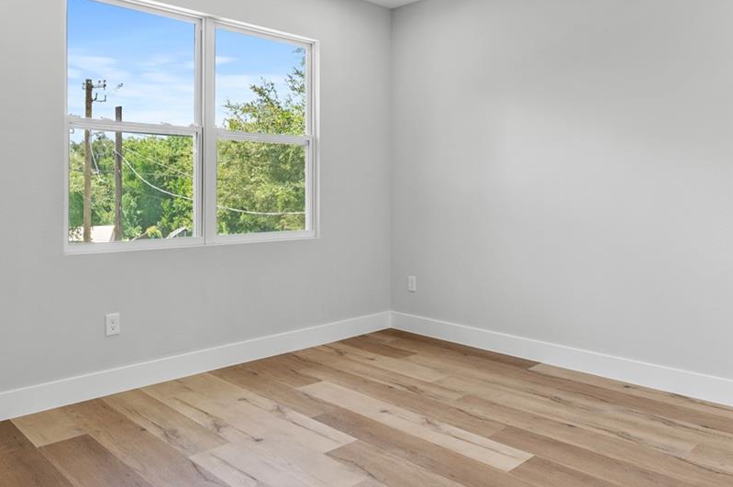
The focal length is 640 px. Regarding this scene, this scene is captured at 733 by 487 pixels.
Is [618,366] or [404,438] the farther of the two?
[618,366]

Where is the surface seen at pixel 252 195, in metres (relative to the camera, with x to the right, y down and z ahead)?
(-0.78, -0.34, 4.35)

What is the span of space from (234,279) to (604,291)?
2.33 m

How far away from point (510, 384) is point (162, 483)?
6.75ft

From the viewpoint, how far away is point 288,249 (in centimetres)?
451

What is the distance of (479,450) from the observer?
2897mm

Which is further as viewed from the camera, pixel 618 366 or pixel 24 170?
pixel 618 366

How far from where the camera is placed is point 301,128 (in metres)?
4.63

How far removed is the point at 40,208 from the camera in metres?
3.29

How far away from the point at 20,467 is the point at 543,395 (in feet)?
8.44

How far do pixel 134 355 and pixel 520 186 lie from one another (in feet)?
8.77

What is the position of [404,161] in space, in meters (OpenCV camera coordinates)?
(0.31, -0.67, 5.10)

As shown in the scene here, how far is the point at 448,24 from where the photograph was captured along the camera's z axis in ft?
15.4

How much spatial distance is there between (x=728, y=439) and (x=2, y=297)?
11.5 feet

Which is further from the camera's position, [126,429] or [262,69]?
[262,69]

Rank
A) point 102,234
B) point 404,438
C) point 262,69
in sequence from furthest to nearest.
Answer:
point 262,69 > point 102,234 > point 404,438

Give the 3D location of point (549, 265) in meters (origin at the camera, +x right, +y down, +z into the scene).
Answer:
(1.21, 0.13, 4.21)

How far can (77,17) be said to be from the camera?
3.45m

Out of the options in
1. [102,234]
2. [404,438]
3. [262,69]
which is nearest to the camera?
[404,438]

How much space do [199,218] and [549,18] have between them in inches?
103

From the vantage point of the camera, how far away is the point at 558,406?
343cm

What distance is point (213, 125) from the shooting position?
4057 mm

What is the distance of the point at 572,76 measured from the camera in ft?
13.1
